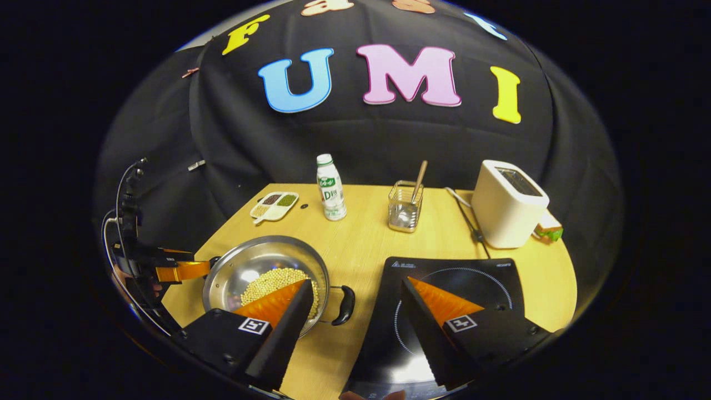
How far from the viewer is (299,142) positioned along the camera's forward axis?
721 millimetres

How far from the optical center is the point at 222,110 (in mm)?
549

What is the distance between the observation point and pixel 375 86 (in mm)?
529

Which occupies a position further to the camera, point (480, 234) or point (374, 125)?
point (374, 125)

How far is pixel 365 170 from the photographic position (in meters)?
0.772

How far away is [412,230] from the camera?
1.438 feet

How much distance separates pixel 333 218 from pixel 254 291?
0.319m

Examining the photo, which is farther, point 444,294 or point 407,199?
point 407,199

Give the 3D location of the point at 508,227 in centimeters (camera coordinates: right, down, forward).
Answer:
(33.5, 5.9, 28.6)

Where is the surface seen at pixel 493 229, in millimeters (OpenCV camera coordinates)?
(322, 69, 327)

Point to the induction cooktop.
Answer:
[411,370]

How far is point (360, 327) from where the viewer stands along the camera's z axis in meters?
0.244

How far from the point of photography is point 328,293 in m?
0.244

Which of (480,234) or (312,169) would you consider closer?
(480,234)

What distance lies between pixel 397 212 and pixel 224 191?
0.842 m

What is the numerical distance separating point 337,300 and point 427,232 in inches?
11.55

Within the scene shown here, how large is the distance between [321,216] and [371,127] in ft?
1.415

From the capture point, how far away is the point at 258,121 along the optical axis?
62.6 cm
